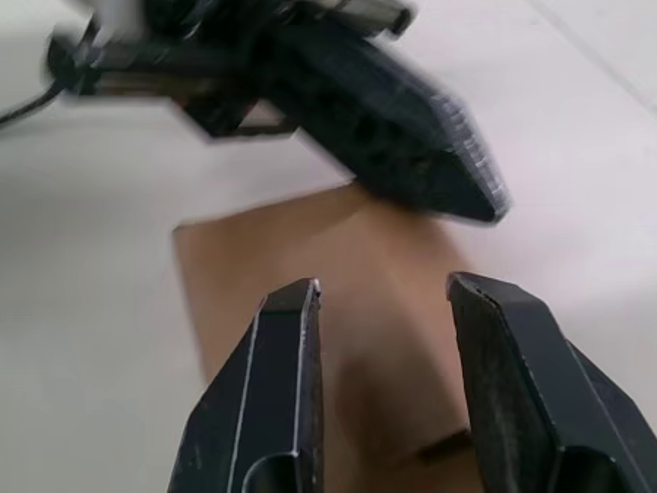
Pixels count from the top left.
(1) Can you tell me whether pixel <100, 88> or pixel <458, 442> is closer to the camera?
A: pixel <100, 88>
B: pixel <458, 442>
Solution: B
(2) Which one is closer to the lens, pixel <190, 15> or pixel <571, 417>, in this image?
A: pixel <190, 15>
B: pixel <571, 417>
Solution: B
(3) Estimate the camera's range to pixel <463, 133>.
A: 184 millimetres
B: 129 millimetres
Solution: B
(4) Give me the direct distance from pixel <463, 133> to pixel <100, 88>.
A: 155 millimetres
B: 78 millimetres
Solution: B
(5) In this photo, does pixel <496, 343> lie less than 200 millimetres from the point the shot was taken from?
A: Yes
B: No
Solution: A
